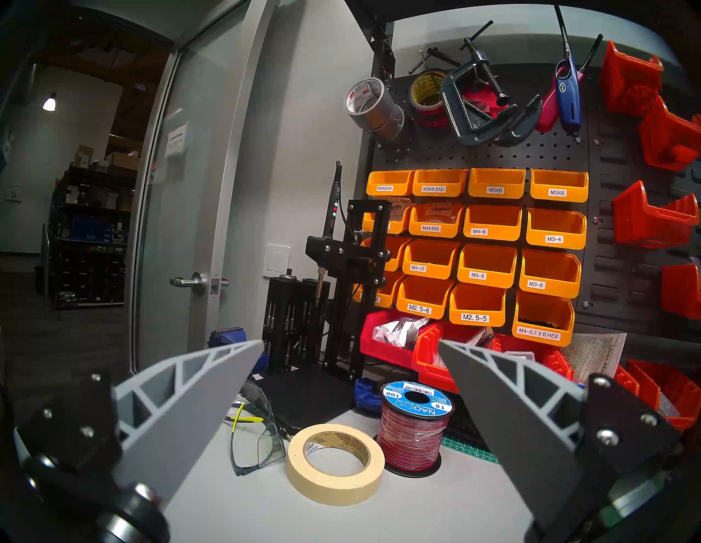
Operator: How far away from the viewer does the masking tape roll at (335,462) sit, in m?
Robot: Around 0.308 metres.
Operator: Tell me the distance from the viewpoint to the surface at (228,136). Answer in m.
Robot: Around 0.878 metres.
Operator: How much farther away does the surface at (131,163) sit than the surface at (418,298), in m?
Robot: Around 2.531 metres.
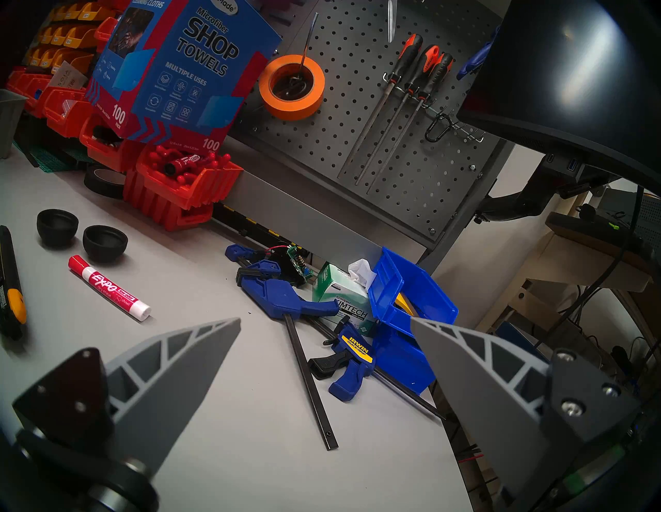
Operator: How far away from the viewer does the marker at (109,287) sit, in m?
Robot: Around 0.243 metres.
Operator: Tell me the distance from the viewpoint to the surface at (475,155). Answer in m.
Robot: Around 0.476 metres.
Operator: How much farther away does the surface at (448,271) sit than the surface at (337,331), in m?
Robot: Around 0.258 metres.
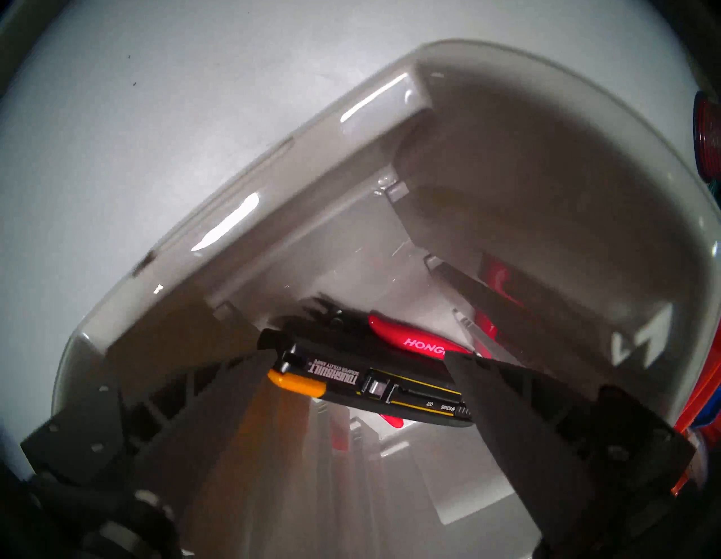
Operator: How far away from the viewer does the black utility knife at (374,386) sit, in m?
Robot: Around 0.142 metres.
Operator: Tell me the distance from the viewpoint to the surface at (311,272). Answer in m.
Robot: Around 0.148 metres.
Operator: How much farther away does the surface at (380,301) sit than the surface at (215,126), in m?
Robot: Around 0.054 metres.
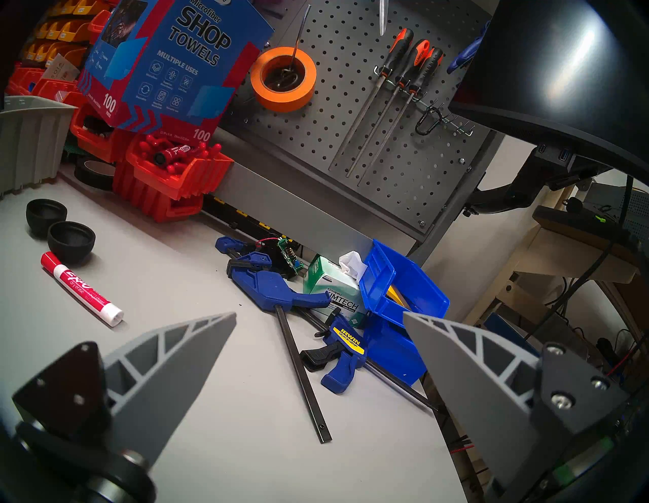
Operator: How far away from the viewer does the pegboard at (351,141) sit, in m?
Robot: Around 0.479 metres.
Operator: Tell me the distance from the viewpoint to the surface at (212,246). Answer in m.
Robot: Around 0.466 metres.
